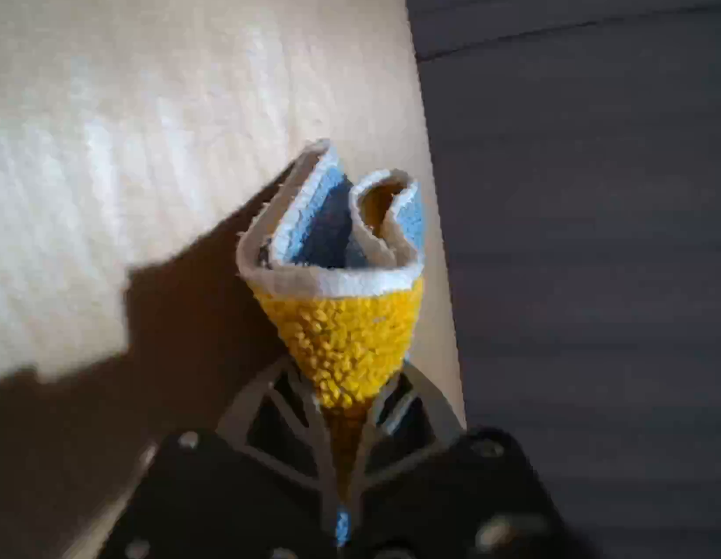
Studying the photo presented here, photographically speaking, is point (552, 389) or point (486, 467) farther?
point (552, 389)

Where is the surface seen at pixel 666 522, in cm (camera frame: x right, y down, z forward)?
(80.6, 65.5, 101.4)

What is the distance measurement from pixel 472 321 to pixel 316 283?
3.221 feet

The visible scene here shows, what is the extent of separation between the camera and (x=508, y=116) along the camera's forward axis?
0.812 m

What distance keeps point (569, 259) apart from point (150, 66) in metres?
0.914

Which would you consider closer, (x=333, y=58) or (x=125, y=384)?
(x=125, y=384)

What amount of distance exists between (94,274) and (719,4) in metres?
0.961

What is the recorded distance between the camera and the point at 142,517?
6.4 cm

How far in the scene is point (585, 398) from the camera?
38.55 inches

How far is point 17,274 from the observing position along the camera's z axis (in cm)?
8.8

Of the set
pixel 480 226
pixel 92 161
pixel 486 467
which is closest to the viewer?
pixel 486 467

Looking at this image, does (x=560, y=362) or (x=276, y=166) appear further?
(x=560, y=362)

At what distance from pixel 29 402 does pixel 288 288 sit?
6.7 cm

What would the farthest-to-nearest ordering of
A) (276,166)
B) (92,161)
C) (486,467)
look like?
(276,166)
(92,161)
(486,467)

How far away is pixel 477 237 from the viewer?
938 mm

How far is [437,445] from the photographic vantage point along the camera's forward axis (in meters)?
0.081

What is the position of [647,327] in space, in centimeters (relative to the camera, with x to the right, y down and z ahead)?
(60.6, 10.8, 86.4)

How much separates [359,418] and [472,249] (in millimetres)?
893

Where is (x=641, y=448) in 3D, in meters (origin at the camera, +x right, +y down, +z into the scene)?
(0.667, 0.411, 0.965)

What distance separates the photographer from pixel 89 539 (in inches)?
4.01

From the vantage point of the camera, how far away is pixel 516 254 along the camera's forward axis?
0.920 metres

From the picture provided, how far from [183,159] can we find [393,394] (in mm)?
96

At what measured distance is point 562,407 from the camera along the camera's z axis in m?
1.010
